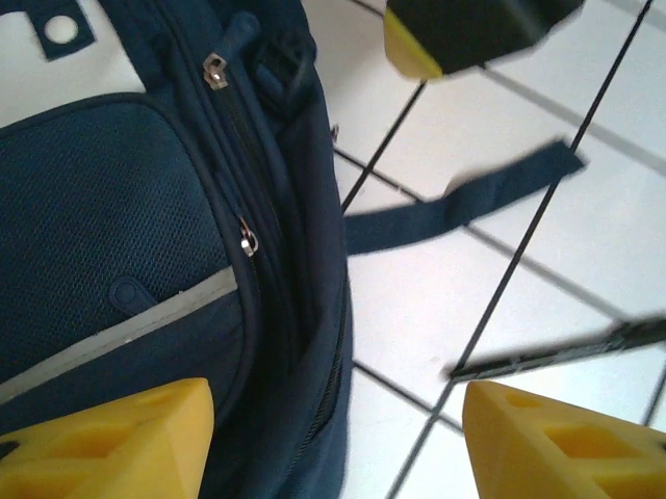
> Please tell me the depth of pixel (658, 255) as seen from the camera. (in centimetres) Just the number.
24.1
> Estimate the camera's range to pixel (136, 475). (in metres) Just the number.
0.059
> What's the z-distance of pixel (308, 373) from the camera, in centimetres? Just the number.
14.8
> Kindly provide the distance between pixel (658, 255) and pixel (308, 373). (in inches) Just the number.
8.9
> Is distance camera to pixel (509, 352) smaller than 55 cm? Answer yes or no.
Yes.
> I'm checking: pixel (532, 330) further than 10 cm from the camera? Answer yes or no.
Yes.
